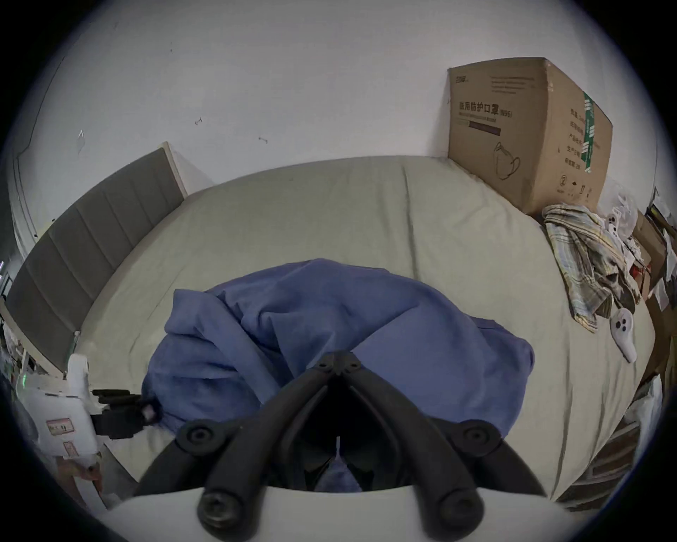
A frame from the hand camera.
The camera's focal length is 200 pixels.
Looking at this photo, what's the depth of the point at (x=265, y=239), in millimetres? around 406 mm
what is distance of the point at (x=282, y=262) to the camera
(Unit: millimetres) around 344 mm
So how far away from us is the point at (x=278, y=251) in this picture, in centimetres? around 36.7 cm
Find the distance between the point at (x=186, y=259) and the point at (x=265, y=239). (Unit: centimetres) around 22.2 cm
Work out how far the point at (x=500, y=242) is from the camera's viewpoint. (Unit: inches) around 12.7 in
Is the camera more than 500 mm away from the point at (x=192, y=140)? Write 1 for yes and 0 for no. 1
